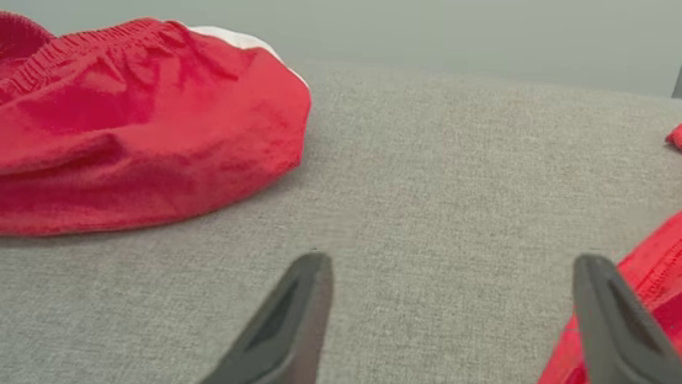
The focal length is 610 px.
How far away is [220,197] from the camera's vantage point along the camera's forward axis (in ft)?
0.907

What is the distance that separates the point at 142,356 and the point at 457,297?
116 mm

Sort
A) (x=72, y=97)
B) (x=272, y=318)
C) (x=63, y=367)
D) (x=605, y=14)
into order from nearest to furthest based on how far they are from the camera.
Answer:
1. (x=272, y=318)
2. (x=63, y=367)
3. (x=72, y=97)
4. (x=605, y=14)

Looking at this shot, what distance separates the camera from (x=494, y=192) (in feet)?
0.948

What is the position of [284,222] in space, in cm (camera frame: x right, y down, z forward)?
(-2.4, 1.4, 27.5)

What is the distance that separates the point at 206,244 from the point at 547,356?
0.484 ft

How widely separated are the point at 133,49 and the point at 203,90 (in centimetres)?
4.1

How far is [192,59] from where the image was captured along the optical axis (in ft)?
1.111

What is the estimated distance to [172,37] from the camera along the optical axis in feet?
1.118

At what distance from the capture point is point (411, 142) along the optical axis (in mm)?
333

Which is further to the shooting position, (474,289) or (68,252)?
(68,252)

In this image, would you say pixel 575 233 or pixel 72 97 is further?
pixel 72 97

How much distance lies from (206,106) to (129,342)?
11.8 cm

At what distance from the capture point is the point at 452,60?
0.756 meters

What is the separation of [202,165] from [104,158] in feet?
0.122

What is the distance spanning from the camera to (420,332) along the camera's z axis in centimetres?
21.7

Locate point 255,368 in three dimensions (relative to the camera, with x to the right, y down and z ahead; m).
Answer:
(-0.011, 0.023, 0.080)

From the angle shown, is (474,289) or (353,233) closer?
(474,289)

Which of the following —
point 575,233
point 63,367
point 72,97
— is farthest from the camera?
point 72,97

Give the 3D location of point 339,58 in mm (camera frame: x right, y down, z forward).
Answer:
(0, -169, 789)

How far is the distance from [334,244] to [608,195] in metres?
0.139

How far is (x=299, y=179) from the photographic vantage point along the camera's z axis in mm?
303

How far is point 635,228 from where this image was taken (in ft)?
0.859
